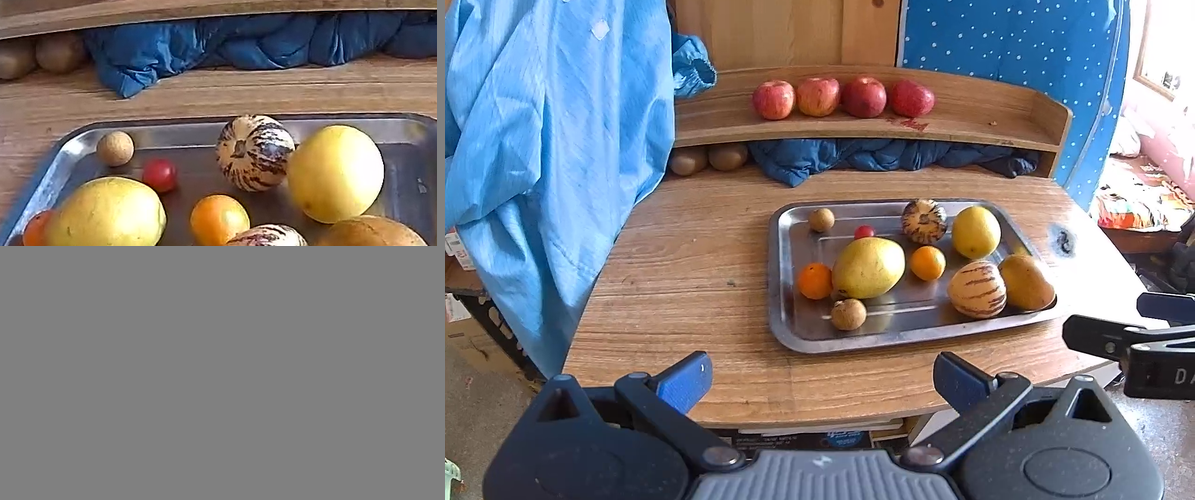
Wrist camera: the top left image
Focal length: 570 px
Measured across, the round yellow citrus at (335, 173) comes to 0.05 m.
